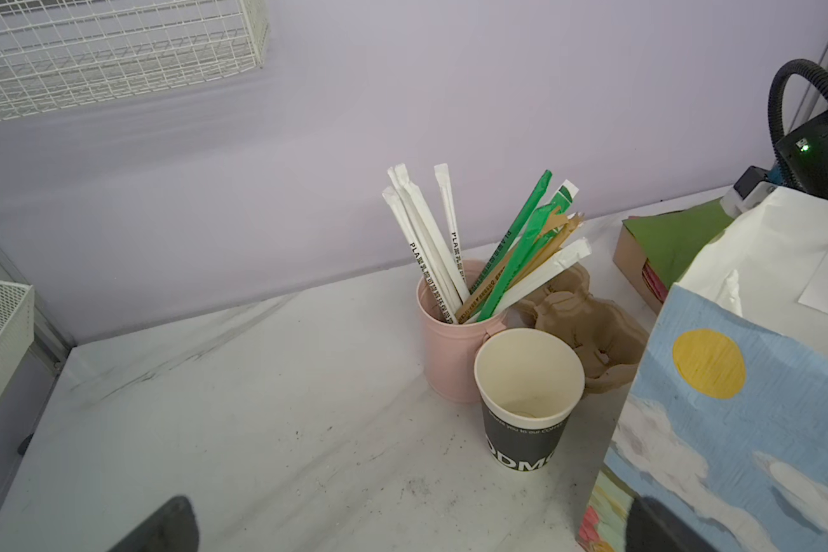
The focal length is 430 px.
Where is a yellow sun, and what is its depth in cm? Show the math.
Position in the image: (709, 360)
Endpoints: (688, 384), (732, 340)
Apparent span = √((732 − 688)² + (384 − 340)²) = 62 px
True span ≈ 2.8 cm
Distance = focal length × true span / apparent span = 430 × 2.8 / 62 = 19.4 cm
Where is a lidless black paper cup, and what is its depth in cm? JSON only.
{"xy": [527, 368], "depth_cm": 40.2}
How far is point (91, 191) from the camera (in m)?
0.514
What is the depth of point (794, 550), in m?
0.186
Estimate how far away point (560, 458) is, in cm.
41.4
